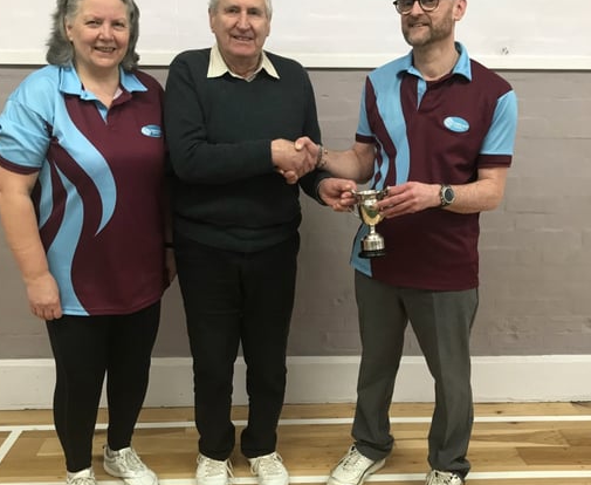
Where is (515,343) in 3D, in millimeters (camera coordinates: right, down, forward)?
(995, 459, 2821)

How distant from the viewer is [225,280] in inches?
76.2

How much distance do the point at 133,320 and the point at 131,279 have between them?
15cm

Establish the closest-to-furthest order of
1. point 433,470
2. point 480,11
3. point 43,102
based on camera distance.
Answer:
point 43,102
point 433,470
point 480,11

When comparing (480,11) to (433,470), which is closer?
(433,470)

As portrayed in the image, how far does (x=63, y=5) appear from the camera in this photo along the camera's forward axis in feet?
5.70

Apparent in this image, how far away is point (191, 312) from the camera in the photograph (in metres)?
1.99

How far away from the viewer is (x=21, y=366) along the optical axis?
268cm

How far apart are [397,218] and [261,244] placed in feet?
1.41

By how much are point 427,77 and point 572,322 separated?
1.52 metres

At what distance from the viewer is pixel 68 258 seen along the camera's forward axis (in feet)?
5.83

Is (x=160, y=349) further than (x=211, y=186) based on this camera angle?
Yes

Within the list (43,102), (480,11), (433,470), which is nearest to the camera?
(43,102)

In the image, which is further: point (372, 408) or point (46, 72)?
point (372, 408)

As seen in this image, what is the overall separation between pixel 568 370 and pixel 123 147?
2.20 meters

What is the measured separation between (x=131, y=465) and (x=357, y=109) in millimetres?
1630

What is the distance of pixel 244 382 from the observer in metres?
2.75

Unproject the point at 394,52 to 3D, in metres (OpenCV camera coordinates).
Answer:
(0.40, -0.77, 2.55)

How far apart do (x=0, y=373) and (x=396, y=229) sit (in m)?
1.86

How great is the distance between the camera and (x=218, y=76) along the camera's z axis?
186cm

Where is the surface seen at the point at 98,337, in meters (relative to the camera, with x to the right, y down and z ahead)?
(-0.59, 0.29, 1.86)

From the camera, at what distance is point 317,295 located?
8.99ft

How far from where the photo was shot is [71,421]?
6.28 feet
